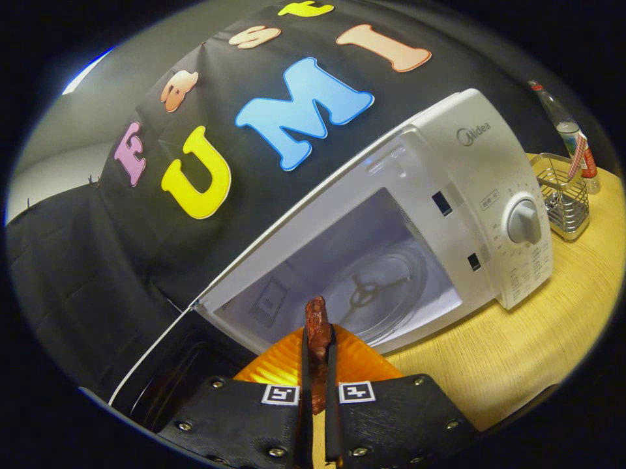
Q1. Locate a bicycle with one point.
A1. I'd need a view that shows the bicycle, and this one doesn't.

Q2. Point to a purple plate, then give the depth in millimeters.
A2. This photo doesn't show any purple plate.

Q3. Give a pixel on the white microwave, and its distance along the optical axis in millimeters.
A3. <482, 196>, 108 mm

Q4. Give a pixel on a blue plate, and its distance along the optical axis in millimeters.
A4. This image doesn't seem to have a blue plate in it.

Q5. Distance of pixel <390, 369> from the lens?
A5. 76 mm.

